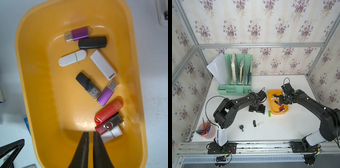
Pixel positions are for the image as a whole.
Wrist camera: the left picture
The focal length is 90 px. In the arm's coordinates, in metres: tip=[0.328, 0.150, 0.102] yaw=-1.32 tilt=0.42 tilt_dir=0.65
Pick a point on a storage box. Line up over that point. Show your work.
Storage box: at (43, 72)
Going straight down, the gripper lands at: (96, 107)
Offset right in the image ≈ -0.103 m
Offset up in the image ≈ 0.062 m
Image right, in the arm's axes = (cos(yaw), sin(yaw)) = (cos(-1.32), sin(-1.32)) = (0.248, -0.969)
Image up, in the arm's axes = (-sin(yaw), cos(yaw)) = (0.969, 0.248)
Move = offset right × image right + offset up × image up = -0.103 × (0.248, -0.969) + 0.062 × (0.969, 0.248) = (0.035, 0.115) m
New position = tip + move = (0.328, 0.150) + (0.035, 0.115) = (0.363, 0.265) m
Length of the move = √(0.035² + 0.115²) = 0.120 m
Lined up before moving (within 0.02 m)? 0.120 ≥ 0.02, so no
